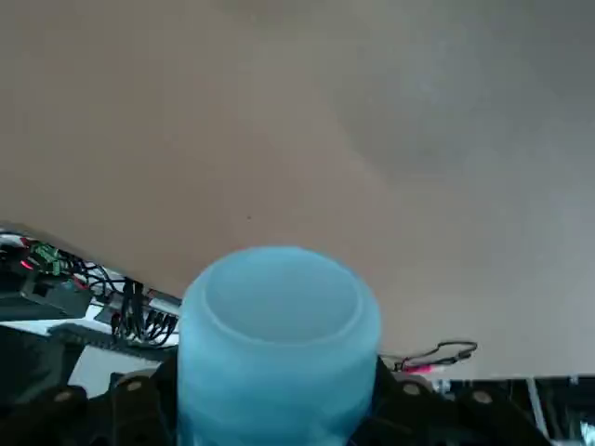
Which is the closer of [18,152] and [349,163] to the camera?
[349,163]

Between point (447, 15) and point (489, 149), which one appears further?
point (489, 149)

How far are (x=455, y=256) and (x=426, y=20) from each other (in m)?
0.297

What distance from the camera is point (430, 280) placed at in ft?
1.607

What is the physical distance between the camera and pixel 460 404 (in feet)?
0.325

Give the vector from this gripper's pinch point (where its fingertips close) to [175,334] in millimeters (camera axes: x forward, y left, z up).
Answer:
(561, 239, -163)

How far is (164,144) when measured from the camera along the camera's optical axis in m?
0.300

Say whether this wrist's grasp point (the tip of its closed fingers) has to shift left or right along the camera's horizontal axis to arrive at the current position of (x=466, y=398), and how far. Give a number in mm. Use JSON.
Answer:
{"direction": "right", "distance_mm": 55}

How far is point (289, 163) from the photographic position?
31.0 cm

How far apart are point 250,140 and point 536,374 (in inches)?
41.49

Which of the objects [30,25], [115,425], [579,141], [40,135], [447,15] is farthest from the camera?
[40,135]

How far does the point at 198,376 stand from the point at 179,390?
0.017m

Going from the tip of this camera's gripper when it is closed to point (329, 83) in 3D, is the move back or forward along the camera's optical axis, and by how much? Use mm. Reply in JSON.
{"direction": "forward", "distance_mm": 82}

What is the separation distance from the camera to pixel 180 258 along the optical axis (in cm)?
49.3

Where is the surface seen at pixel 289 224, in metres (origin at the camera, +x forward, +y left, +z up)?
(0.394, 0.010, 0.004)

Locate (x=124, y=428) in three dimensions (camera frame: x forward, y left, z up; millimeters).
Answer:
(78, 38, -44)

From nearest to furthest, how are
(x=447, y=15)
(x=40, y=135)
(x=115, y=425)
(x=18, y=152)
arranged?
(x=115, y=425) → (x=447, y=15) → (x=40, y=135) → (x=18, y=152)

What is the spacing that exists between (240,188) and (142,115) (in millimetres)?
106

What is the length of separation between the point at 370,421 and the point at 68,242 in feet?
1.659

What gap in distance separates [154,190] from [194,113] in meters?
0.120

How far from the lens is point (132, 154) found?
0.315 m

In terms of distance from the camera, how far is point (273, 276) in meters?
0.107

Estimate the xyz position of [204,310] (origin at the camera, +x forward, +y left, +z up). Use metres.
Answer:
(0.094, 0.024, -0.022)

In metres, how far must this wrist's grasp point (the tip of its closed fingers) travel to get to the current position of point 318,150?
0.180

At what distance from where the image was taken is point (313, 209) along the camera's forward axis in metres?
0.366

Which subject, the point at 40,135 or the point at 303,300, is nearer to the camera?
the point at 303,300

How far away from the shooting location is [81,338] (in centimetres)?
81.9
